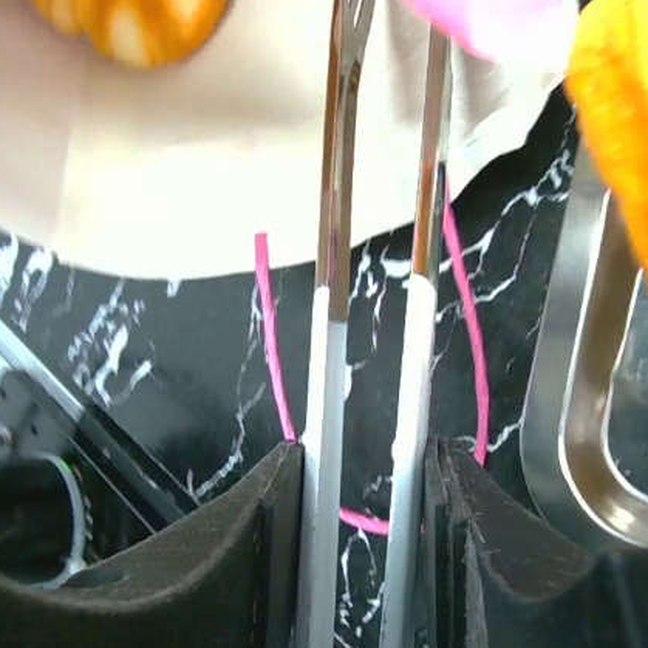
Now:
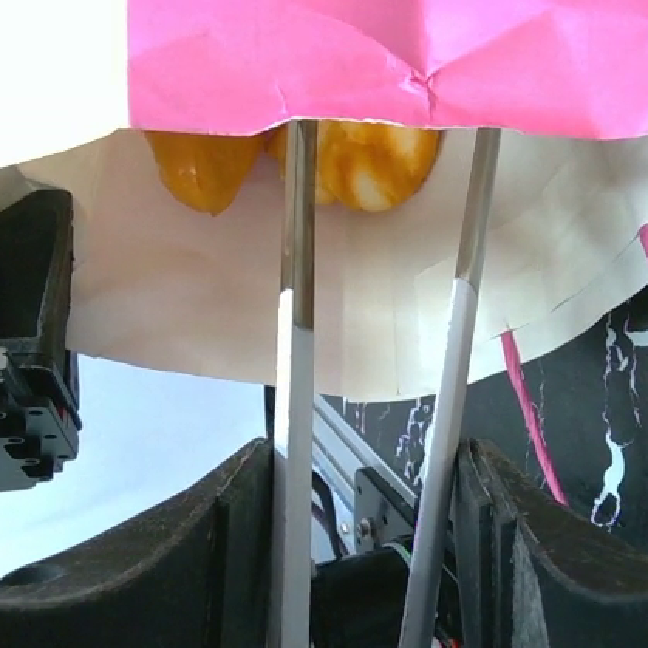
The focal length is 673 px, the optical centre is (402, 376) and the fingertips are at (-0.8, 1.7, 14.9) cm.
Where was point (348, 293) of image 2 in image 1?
[74, 145]
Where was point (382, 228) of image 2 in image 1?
[131, 86]
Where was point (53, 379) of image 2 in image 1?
out of view
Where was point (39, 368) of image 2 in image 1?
out of view
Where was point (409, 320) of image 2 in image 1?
[142, 195]
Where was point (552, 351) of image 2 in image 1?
[304, 264]
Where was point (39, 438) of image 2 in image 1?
out of view
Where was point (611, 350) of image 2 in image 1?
[362, 275]
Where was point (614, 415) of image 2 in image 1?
[352, 337]
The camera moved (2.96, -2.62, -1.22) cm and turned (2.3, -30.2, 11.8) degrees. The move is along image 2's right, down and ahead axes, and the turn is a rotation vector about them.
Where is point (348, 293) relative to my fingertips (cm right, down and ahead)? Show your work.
Same point in image 1: (74, 145)
Lens distortion: small
Without the rotation = (74, 145) rotated by (-2.3, 30.2, -11.8) degrees = (419, 228)
Parallax in x = 419 - 348 = 71 px
Pixels from centre = 419 - 402 = 17 px
Depth = (focal length * move right - pixels from centre * move ahead) / parallax = (673 * 2.96 - 17 * (-1.22)) / 71 = (1992.08 - (-20.74)) / 71 = 2012.82 / 71 = 28.3 cm
Right of the camera = (x - centre x) * depth / focal length = (348 - 402) * 28.3 / 673 = -2.3 cm
Down from the camera = (y - centre y) * depth / focal length = (293 - 376) * 28.3 / 673 = -3.5 cm
From the fingertips = (right, down, depth) - fingertips = (-2.3, -3.5, 28.3) - (-0.8, 1.7, 14.9) = (-1.5, -5.2, 13.4) cm
Would the fingertips close on that exact spot? no
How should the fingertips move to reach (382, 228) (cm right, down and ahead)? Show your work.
Same point in image 1: (131, 86)
Lens distortion: small
Without the rotation = (131, 86) rotated by (-2.3, 30.2, -11.8) degrees = (453, 160)
Parallax in x = 453 - 382 = 71 px
Pixels from centre = 453 - 402 = 51 px
Depth = (focal length * move right - pixels from centre * move ahead) / parallax = (673 * 2.96 - 51 * (-1.22)) / 71 = (1992.08 - (-62.22)) / 71 = 2054.3 / 71 = 28.9 cm
Right of the camera = (x - centre x) * depth / focal length = (382 - 402) * 28.9 / 673 = -0.9 cm
Down from the camera = (y - centre y) * depth / focal length = (228 - 376) * 28.9 / 673 = -6.4 cm
From the fingertips = (right, down, depth) - fingertips = (-0.9, -6.4, 28.9) - (-0.8, 1.7, 14.9) = (-0.1, -8.1, 14.0) cm
Would the fingertips close on that exact spot? no
